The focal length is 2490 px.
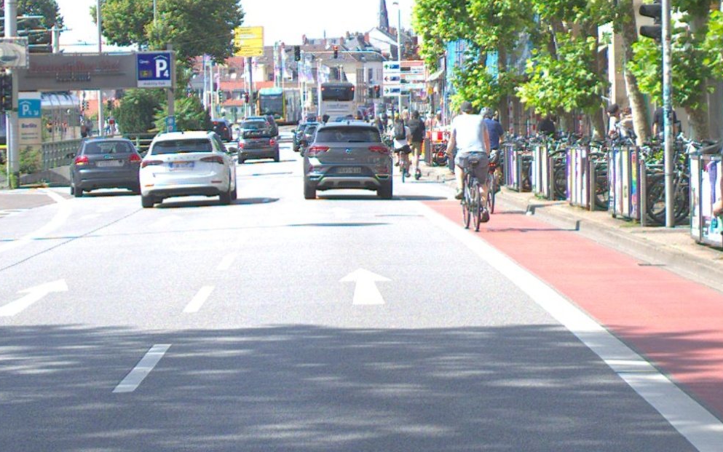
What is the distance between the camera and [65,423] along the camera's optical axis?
12395 mm

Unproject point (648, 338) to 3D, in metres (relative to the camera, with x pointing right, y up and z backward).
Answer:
(1.90, -0.74, -16.58)

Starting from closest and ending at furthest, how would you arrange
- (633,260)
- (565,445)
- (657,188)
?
(565,445) < (633,260) < (657,188)

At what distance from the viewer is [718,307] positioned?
19.4 m

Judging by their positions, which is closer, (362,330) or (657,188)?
(362,330)

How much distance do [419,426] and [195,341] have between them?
5021 millimetres

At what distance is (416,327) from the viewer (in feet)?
58.4

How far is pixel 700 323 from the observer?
58.7 feet

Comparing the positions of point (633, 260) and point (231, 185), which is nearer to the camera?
point (633, 260)

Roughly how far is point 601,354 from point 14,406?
4.07 m

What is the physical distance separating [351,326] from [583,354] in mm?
2746

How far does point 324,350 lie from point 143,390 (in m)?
2.27

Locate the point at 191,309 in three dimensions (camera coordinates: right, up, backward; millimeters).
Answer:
(-1347, -663, -19888)

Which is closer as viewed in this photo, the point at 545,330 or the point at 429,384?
the point at 429,384

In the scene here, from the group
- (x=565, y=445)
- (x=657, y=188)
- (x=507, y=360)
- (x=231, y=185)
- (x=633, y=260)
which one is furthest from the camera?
(x=231, y=185)

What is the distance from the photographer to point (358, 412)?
12633 millimetres

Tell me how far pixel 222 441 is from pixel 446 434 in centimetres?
104

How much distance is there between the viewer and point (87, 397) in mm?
13529

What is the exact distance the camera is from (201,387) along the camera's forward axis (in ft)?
45.4

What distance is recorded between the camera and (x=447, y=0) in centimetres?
7367

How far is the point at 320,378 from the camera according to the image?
46.4 ft

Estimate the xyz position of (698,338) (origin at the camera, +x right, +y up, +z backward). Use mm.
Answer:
(2234, -742, -16543)

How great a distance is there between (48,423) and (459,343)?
4.53m
